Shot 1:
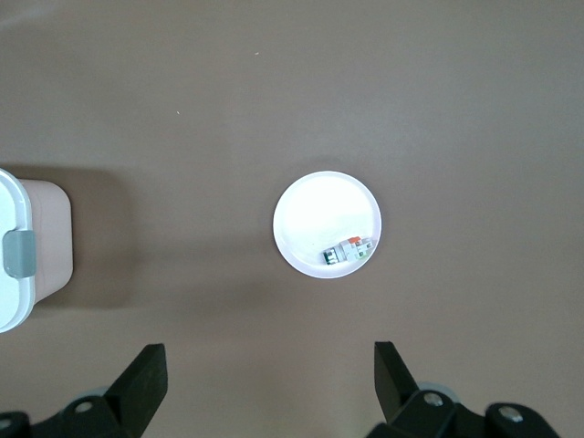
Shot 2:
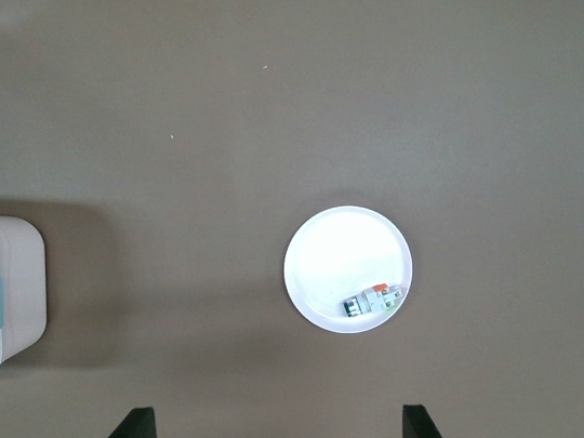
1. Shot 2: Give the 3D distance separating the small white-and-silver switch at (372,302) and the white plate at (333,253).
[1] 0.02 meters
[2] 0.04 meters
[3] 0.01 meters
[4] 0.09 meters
[4]
